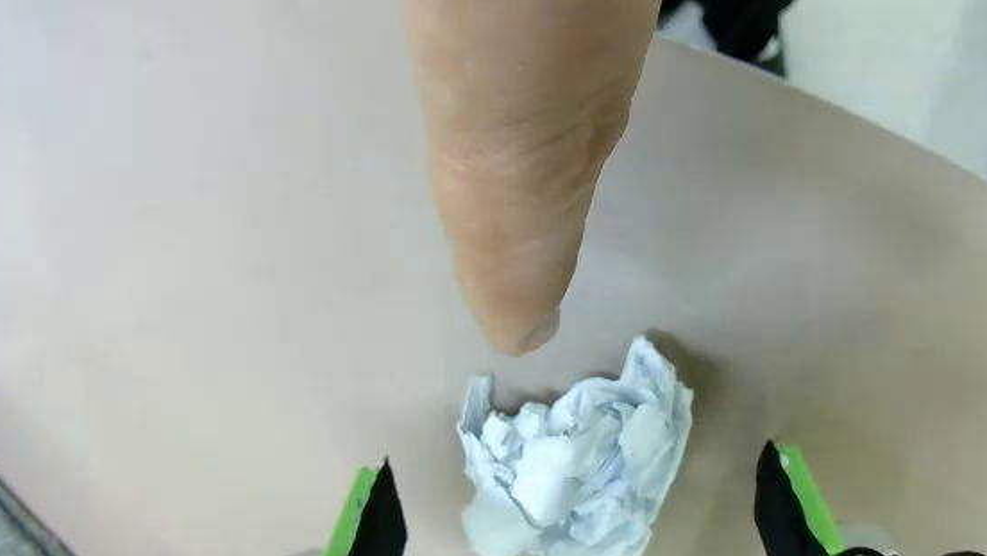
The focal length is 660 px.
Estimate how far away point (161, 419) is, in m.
0.20
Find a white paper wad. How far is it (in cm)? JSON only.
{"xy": [574, 460], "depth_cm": 13.9}
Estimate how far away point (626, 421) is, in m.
0.14
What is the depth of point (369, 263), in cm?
17.1
